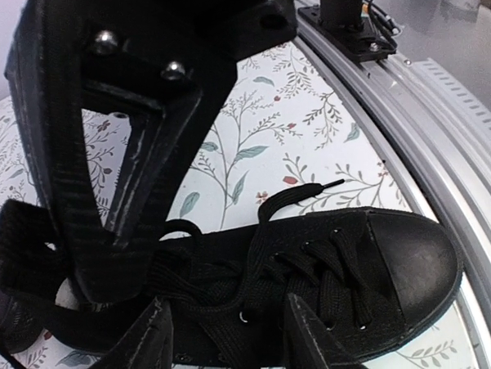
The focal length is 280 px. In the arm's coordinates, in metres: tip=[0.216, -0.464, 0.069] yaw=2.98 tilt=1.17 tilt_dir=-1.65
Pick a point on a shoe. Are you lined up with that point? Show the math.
Shoe: pixel (377, 272)
Spot straight below the gripper: (233, 315)
Offset right in the picture ≈ 0.064 m
Offset up in the picture ≈ 0.012 m
Picture right, in the arm's axes = (cos(yaw), sin(yaw)) = (cos(2.98), sin(2.98)) = (-0.987, 0.161)
Picture up, in the arm's axes = (-sin(yaw), cos(yaw)) = (-0.161, -0.987)
Move = offset right * picture right + offset up * picture up = 0.064 * (-0.987, 0.161) + 0.012 * (-0.161, -0.987) = (-0.065, -0.002) m
Goal = tip + move = (0.216, -0.464) + (-0.065, -0.002) = (0.151, -0.466) m
Length of the move = sqrt((-0.065)^2 + (-0.002)^2) = 0.065 m
Lined up (within 0.02 m)? 0.065 >= 0.02, so no
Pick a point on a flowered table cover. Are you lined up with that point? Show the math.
Flowered table cover: pixel (283, 132)
Spot straight below the gripper: (233, 315)
Offset right in the picture ≈ 0.036 m
Offset up in the picture ≈ 0.159 m
Picture right, in the arm's axes = (cos(yaw), sin(yaw)) = (cos(2.98), sin(2.98)) = (-0.987, 0.161)
Picture up, in the arm's axes = (-sin(yaw), cos(yaw)) = (-0.161, -0.987)
Move = offset right * picture right + offset up * picture up = 0.036 * (-0.987, 0.161) + 0.159 * (-0.161, -0.987) = (-0.061, -0.151) m
Goal = tip + move = (0.216, -0.464) + (-0.061, -0.151) = (0.155, -0.615) m
Length of the move = sqrt((-0.061)^2 + (-0.151)^2) = 0.163 m
Lined up (within 0.02 m)? 0.163 >= 0.02, so no
